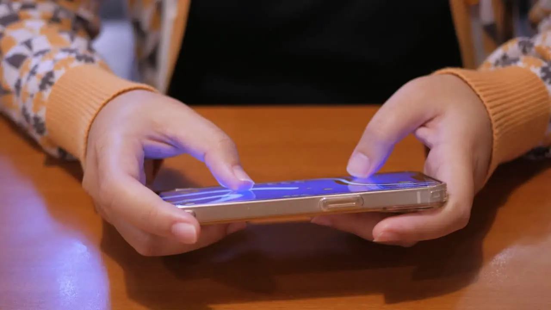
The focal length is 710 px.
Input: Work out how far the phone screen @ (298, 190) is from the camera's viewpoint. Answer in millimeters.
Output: About 384 millimeters.
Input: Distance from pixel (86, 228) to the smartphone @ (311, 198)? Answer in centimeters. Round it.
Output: About 17 centimeters.
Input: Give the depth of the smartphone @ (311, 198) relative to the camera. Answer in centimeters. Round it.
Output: About 36 centimeters.
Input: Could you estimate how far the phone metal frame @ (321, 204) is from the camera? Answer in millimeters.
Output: About 361 millimeters.
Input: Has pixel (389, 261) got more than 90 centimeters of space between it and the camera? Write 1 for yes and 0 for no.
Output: 0
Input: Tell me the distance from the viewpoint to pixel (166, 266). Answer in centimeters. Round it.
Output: About 42 centimeters.
